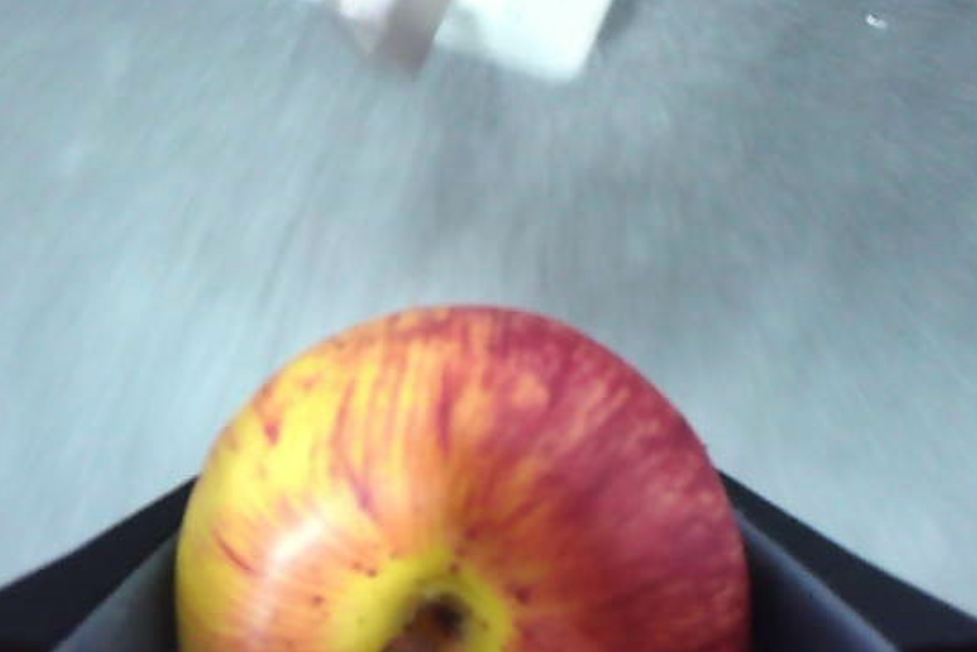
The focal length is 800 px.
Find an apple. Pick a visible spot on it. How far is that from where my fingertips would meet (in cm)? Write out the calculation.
Where the fingertips would meet: at (468, 479), depth: about 13.4 cm
Apple: at (457, 500), depth: about 8.3 cm
Ahead = object depth - fingertip depth = 8.3 - 13.4 = -5.1 cm
Right of the fingertips: about -0.1 cm
Down from the fingertips: about -0.8 cm
Straight-line distance = sqrt(ahead^2 + right^2 + down^2) = sqrt((-5.1)^2 + (-0.1)^2 + (-0.8)^2) = 5.2 cm
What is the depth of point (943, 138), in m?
0.201
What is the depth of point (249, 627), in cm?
8.3
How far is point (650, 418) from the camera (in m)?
0.090
